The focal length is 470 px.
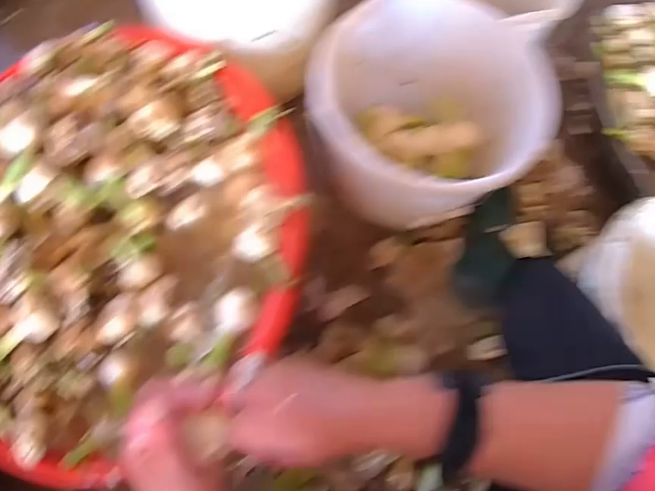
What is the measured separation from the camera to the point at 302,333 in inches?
25.08

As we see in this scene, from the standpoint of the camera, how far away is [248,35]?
58.2 cm

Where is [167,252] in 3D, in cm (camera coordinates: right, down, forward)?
(-17.8, 0.9, 49.9)

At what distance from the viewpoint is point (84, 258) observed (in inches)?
17.86

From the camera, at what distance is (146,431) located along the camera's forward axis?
9.44 inches

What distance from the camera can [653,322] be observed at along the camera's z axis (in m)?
0.618

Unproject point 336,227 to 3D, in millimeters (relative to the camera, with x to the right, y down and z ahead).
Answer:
(12, -27, 684)

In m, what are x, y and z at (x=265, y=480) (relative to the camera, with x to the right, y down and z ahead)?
(-0.091, 0.314, 0.569)

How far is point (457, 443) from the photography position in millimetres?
247

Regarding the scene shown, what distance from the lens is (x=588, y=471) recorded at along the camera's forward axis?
223mm

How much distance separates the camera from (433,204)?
21.77 inches

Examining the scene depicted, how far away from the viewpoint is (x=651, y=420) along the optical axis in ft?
0.702
